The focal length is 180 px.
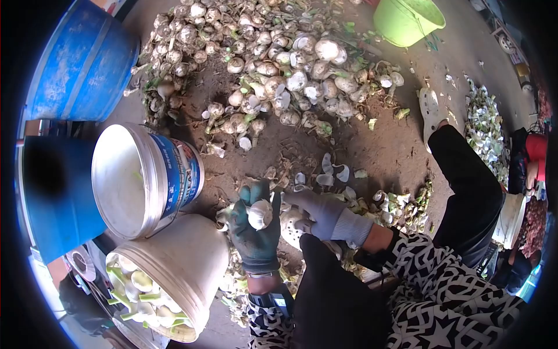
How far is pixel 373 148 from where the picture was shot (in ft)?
1.879

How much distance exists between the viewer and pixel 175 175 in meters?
0.387

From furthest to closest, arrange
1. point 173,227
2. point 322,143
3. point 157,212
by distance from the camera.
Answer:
point 322,143
point 173,227
point 157,212

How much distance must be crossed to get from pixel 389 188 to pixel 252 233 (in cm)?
51.8

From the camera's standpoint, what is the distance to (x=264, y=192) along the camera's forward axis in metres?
0.335

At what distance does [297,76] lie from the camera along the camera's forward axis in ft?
1.382

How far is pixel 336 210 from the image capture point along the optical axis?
31.1cm

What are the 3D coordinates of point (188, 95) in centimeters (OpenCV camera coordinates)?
(-37.1, -28.6, 55.3)

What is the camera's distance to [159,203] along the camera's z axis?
1.004ft

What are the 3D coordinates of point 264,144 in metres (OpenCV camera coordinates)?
(-0.073, -0.087, 0.572)

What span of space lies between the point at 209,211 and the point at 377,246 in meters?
0.535

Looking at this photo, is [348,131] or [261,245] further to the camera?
[348,131]

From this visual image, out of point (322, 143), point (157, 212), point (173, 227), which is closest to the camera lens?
point (157, 212)

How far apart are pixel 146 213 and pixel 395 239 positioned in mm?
482

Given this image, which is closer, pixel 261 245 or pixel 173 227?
pixel 261 245

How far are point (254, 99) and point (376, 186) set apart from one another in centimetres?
49.1

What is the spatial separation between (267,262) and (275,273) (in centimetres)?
3.0

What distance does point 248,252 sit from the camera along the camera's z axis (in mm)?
298

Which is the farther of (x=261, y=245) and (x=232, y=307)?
(x=232, y=307)

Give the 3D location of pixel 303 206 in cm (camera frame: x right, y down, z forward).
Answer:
(2.9, 6.5, 33.0)

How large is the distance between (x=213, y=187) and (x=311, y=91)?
1.447 ft

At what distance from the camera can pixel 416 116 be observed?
562 mm

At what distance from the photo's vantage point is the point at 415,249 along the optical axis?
9.26 inches
